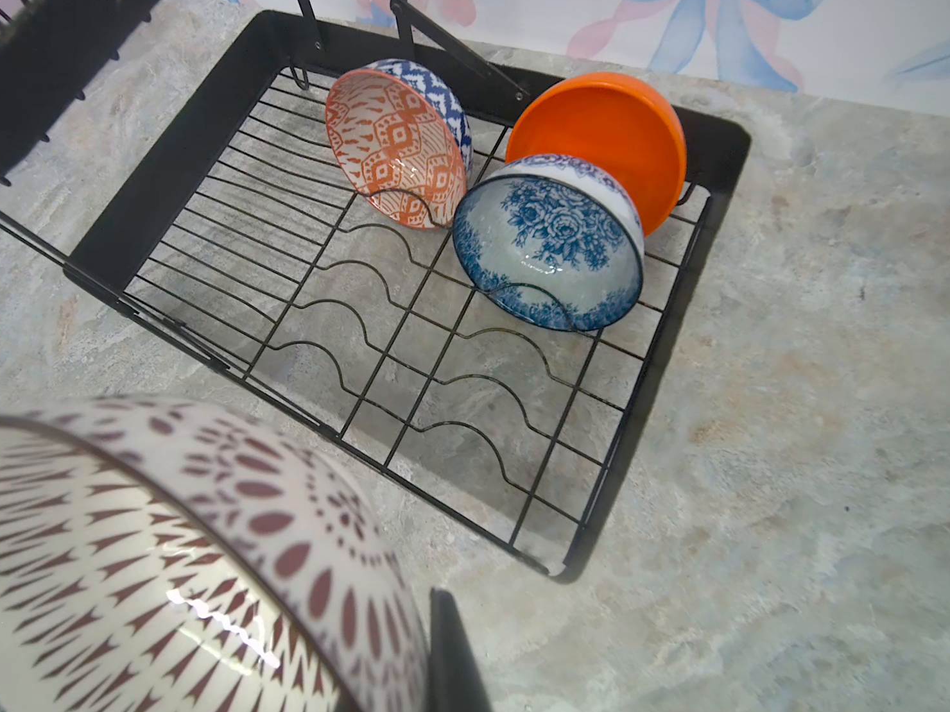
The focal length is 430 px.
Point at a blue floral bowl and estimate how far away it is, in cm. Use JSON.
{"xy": [547, 235], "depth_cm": 30.1}
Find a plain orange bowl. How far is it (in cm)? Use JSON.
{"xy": [599, 118], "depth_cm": 25.9}
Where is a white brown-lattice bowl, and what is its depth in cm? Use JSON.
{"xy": [162, 567], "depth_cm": 12.5}
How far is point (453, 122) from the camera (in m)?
0.269
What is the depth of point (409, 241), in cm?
36.3
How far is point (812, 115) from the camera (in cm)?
33.9
